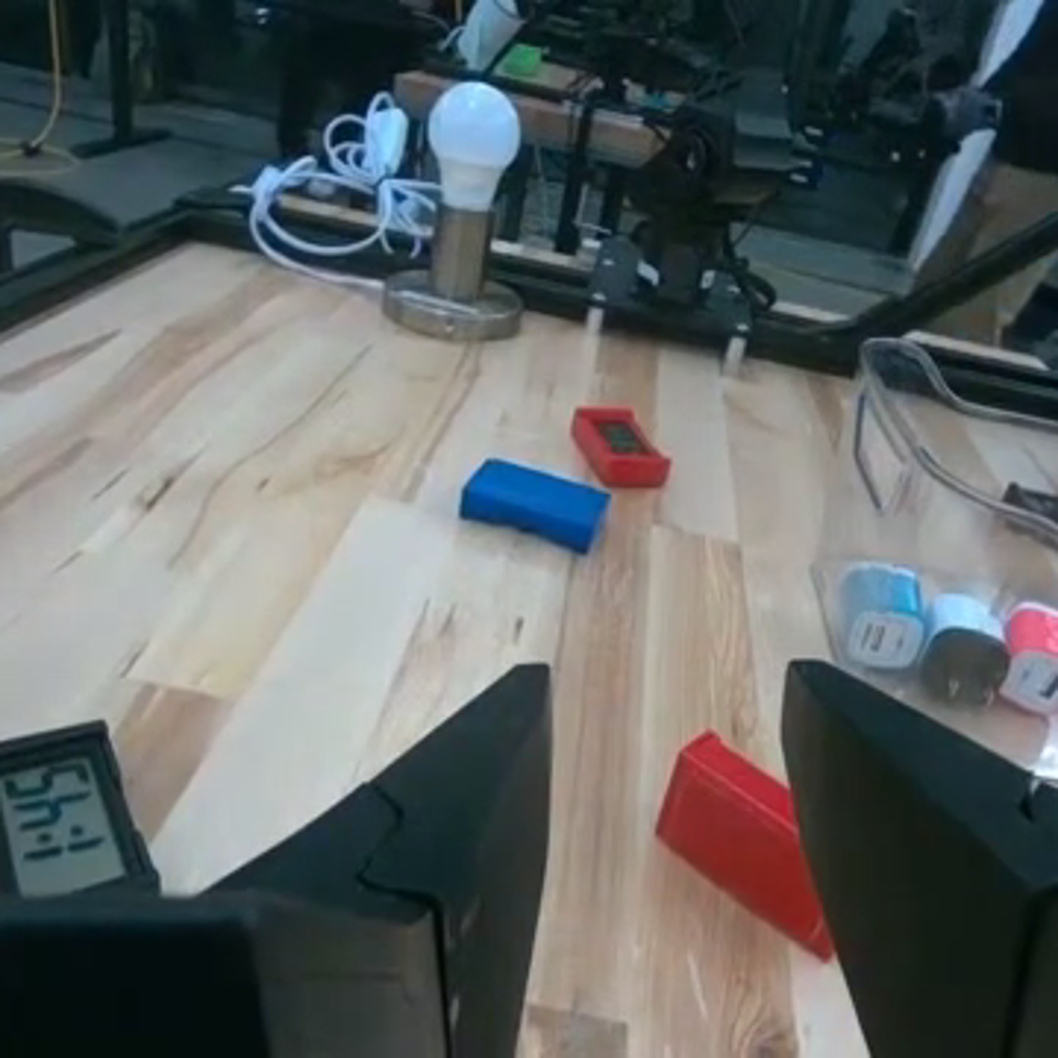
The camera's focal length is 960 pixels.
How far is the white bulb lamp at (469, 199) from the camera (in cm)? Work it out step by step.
True size ≈ 15.8 cm
Edge pixels: (447, 335), (489, 86)
Size in pixels = sqrt((489 - 447)^2 + (335 - 86)^2) = 253 px
Depth = focal length * true size / size in pixels = 960 * 15.8 / 253 = 60.0 cm
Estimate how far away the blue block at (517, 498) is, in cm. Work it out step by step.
True size ≈ 6.2 cm
Edge pixels: (468, 484), (597, 522)
Size in pixels = sqrt((597 - 468)^2 + (522 - 484)^2) = 134 px
Depth = focal length * true size / size in pixels = 960 * 6.2 / 134 = 44.4 cm
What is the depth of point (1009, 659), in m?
0.369
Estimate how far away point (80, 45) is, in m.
4.797
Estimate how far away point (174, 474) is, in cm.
42.2
